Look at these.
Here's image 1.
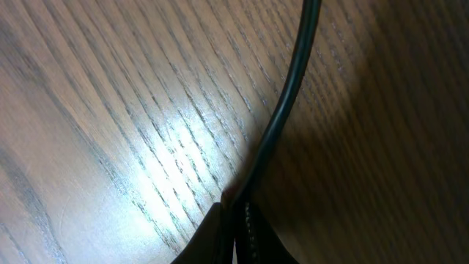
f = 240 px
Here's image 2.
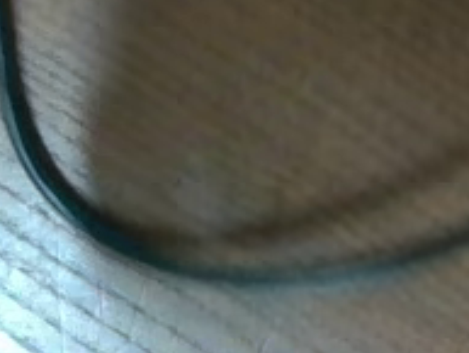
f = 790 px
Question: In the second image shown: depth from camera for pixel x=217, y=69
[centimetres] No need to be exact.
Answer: 17 cm

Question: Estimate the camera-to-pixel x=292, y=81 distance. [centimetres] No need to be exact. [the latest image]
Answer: 17 cm

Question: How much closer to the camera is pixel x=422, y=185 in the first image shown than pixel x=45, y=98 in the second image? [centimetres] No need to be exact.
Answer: 8 cm

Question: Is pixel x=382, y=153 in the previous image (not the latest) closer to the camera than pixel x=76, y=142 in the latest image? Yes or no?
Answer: yes

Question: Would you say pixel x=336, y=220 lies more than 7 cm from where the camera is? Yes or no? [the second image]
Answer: yes

